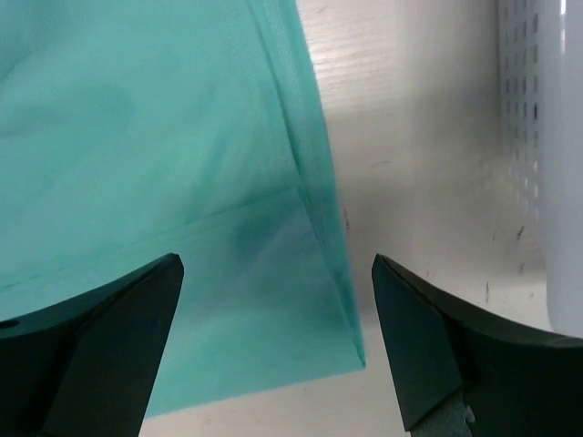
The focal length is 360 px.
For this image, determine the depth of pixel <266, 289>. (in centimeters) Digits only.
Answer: 23
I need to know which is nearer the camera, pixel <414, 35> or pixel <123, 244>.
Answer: pixel <414, 35>
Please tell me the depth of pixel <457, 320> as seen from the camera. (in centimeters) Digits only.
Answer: 8
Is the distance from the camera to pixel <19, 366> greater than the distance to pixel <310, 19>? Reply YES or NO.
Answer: NO
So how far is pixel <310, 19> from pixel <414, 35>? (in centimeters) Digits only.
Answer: 5
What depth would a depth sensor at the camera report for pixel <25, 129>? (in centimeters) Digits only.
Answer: 20
